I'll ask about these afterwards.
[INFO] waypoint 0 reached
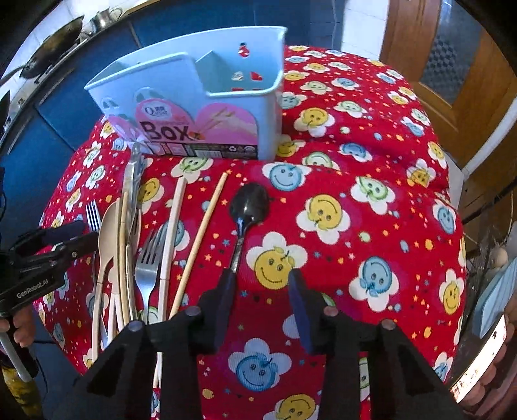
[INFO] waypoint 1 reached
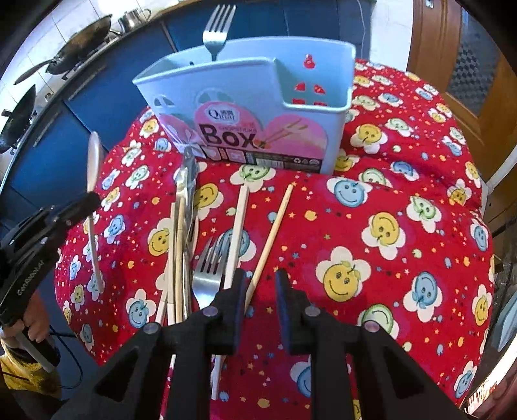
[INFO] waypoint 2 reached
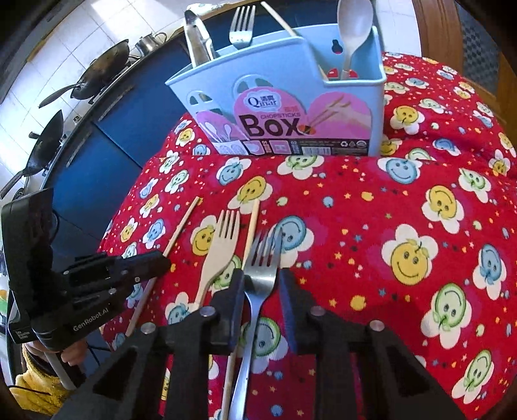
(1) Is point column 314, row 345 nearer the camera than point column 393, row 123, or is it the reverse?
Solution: Point column 314, row 345
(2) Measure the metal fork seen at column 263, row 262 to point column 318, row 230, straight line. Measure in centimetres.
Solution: 4.4 centimetres
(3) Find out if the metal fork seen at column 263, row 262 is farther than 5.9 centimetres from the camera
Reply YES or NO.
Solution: YES
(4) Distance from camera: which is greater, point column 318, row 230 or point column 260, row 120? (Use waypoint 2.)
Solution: Point column 260, row 120
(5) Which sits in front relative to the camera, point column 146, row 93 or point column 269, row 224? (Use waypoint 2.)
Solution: Point column 269, row 224
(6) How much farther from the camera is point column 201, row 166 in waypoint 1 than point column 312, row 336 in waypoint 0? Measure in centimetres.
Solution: 13.3 centimetres
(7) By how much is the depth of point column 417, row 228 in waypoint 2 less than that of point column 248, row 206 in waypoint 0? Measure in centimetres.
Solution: 4.5 centimetres
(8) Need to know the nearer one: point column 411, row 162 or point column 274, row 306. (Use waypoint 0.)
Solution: Point column 274, row 306
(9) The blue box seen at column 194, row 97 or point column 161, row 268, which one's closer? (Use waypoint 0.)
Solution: The blue box seen at column 194, row 97
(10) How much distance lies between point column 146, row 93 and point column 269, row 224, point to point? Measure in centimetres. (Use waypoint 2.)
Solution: 63.1 centimetres
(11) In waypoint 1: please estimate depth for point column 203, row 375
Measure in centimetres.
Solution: 4.6 centimetres
